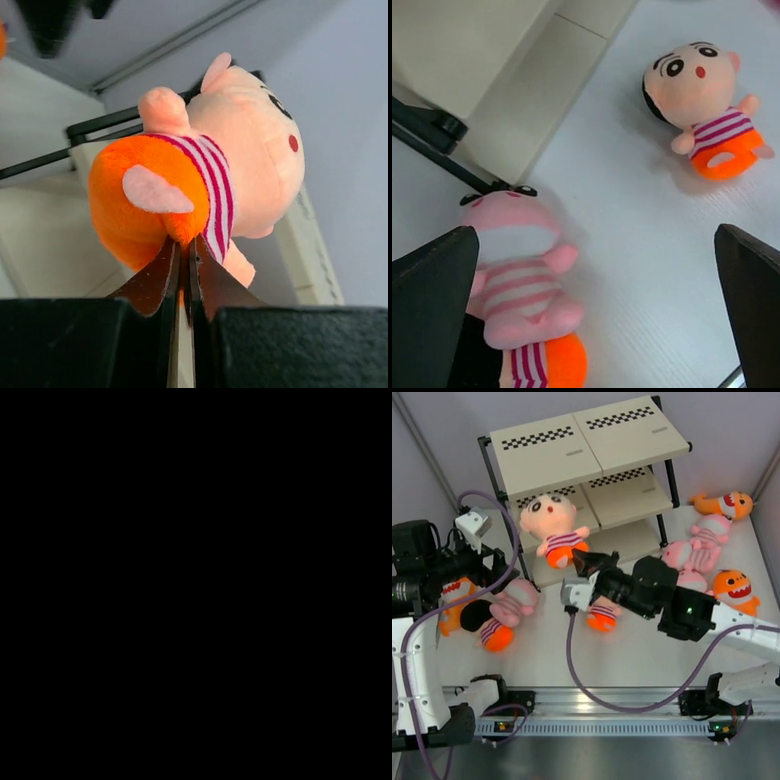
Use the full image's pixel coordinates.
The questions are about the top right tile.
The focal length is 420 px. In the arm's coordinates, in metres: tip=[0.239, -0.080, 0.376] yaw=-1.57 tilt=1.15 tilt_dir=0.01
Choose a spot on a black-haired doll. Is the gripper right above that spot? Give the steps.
Black-haired doll: pixel (549, 380)
Going straight down, the gripper lands at: (603, 283)
Error right in the image ≈ -0.052 m
Error up in the image ≈ -0.096 m
Image right, in the arm's axes = (cos(yaw), sin(yaw)) = (cos(-1.57), sin(-1.57)) = (0.001, -1.000)
Image up, in the arm's axes = (-sin(yaw), cos(yaw)) = (1.000, 0.001)
Move = error right · image right + error up · image up = -0.052 · (0.001, -1.000) + (-0.096) · (1.000, 0.001) = (-0.096, 0.052) m
Target = tip + move = (0.239, -0.080) + (-0.096, 0.052) = (0.143, -0.028) m
Distance to move = √((-0.096)² + 0.052²) = 0.109 m
Lined up (within 0.02 m)? 0.109 ≥ 0.02, so no
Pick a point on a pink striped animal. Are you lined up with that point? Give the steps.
Pink striped animal: pixel (517, 284)
Going straight down, the gripper lands at: (603, 283)
Error right in the image ≈ -0.083 m
Error up in the image ≈ -0.006 m
Image right, in the arm's axes = (cos(yaw), sin(yaw)) = (cos(-1.57), sin(-1.57)) = (0.001, -1.000)
Image up, in the arm's axes = (-sin(yaw), cos(yaw)) = (1.000, 0.001)
Move = error right · image right + error up · image up = -0.083 · (0.001, -1.000) + (-0.006) · (1.000, 0.001) = (-0.006, 0.083) m
Target = tip + move = (0.239, -0.080) + (-0.006, 0.083) = (0.233, 0.003) m
Distance to move = √((-0.006)² + 0.083²) = 0.083 m
Lined up (within 0.02 m)? 0.083 ≥ 0.02, so no
